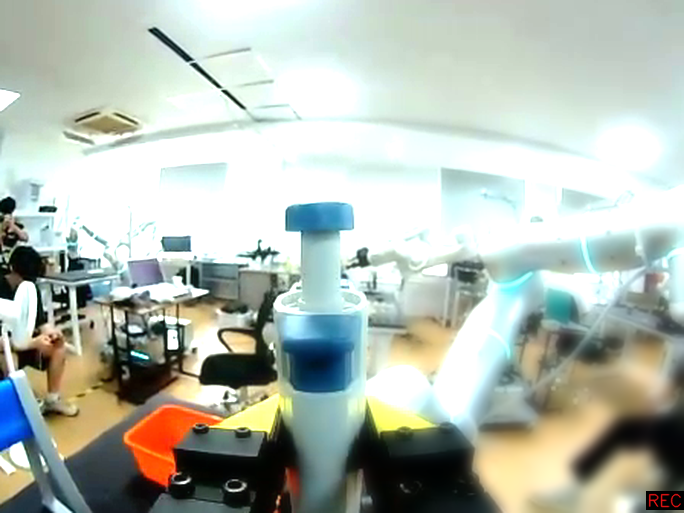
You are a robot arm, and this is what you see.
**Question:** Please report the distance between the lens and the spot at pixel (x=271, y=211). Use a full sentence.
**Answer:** From where the picture was taken, the spot at pixel (x=271, y=211) is about 513 cm away.

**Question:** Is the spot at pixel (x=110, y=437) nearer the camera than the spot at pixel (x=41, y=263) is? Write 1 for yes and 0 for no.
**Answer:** 1

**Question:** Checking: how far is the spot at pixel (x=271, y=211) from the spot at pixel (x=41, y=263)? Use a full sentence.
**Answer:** The real-world distance between the spot at pixel (x=271, y=211) and the spot at pixel (x=41, y=263) is approximately 360 cm.

